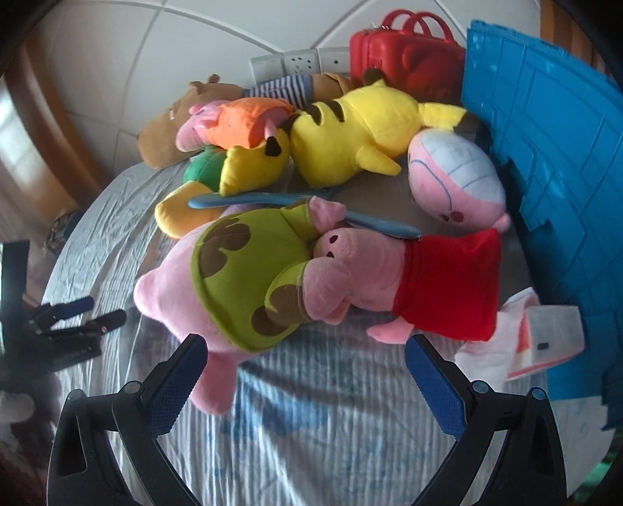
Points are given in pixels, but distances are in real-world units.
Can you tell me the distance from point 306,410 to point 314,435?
0.03m

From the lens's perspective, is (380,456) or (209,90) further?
(209,90)

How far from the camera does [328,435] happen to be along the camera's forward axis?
0.19 meters

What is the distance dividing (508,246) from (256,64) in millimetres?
646

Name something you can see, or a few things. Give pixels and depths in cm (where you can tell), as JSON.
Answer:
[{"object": "star plush", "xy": [241, 273], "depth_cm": 16.5}, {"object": "yellow striped plush", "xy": [351, 132], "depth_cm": 27.6}, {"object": "wall sockets", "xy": [300, 64], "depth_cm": 43.4}, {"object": "red dress", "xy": [409, 280], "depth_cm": 18.8}, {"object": "red handbag", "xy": [405, 55]}, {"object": "blue hoop", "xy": [273, 201]}]

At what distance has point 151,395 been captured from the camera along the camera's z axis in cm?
6.1

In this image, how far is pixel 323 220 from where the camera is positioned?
0.20 meters

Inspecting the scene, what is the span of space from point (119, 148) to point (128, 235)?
47.6 centimetres

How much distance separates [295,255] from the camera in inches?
7.25

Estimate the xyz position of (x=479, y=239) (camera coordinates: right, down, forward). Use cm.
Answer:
(15.5, -2.4, 17.4)

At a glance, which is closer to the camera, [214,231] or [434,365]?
[434,365]

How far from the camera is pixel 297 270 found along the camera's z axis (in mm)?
161

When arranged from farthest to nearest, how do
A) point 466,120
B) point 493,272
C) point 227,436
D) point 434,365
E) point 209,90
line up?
1. point 209,90
2. point 466,120
3. point 227,436
4. point 493,272
5. point 434,365

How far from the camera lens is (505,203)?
210 millimetres

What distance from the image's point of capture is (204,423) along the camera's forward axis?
0.681ft

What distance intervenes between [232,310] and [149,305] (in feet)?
0.48

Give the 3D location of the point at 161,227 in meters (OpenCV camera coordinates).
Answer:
(-0.183, -0.049, 0.262)

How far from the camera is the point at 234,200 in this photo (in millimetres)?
261
